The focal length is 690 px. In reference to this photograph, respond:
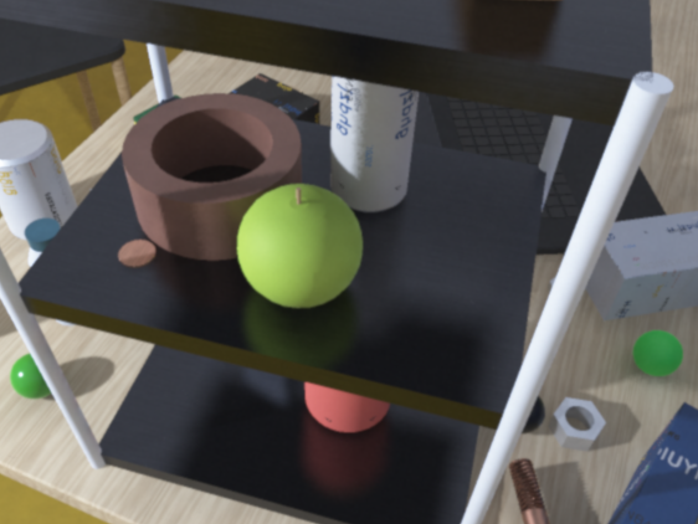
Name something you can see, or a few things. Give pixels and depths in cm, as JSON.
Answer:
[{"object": "nut", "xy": [580, 414], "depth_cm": 61.0}, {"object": "box", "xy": [694, 260], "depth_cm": 66.7}, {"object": "coin", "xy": [137, 253], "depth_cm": 43.5}]

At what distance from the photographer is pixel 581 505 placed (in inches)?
22.12

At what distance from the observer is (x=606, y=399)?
0.633 m

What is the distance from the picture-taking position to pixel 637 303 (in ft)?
2.245

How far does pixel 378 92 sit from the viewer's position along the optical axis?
39.8 centimetres

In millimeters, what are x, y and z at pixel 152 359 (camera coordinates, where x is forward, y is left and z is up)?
(626, 179, -89)

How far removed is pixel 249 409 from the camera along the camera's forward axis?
0.594 m

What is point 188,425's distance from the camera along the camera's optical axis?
0.581 metres

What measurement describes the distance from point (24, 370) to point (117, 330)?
0.753 ft

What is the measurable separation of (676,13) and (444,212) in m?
0.891

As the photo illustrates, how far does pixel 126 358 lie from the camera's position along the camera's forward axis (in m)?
0.647

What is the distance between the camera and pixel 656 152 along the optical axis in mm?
886

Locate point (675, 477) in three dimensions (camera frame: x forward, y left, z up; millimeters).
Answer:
(480, -227, -151)
